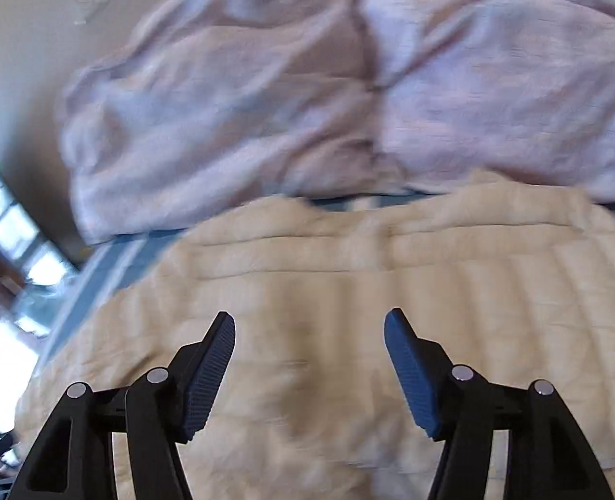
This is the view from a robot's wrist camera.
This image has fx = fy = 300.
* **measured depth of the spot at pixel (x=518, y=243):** 211 millimeters
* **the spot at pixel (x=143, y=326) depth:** 282 millimeters
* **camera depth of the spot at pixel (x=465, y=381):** 70 millimeters
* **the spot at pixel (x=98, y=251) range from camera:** 505 millimeters
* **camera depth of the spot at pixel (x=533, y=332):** 165 millimeters
